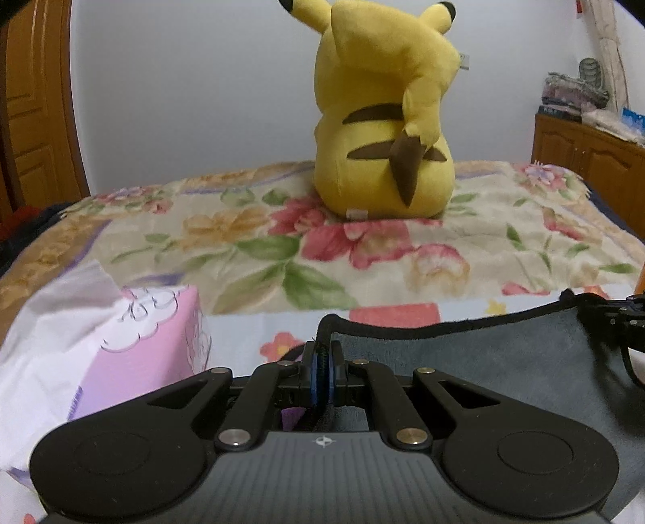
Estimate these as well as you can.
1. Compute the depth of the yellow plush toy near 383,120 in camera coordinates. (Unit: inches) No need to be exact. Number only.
15
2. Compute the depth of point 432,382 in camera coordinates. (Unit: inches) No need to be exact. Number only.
3
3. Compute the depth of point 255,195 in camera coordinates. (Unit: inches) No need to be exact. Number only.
21
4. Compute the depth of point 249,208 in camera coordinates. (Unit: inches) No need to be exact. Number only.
20
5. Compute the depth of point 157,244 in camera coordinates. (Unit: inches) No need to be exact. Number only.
16
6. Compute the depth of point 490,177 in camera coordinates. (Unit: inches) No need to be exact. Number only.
24
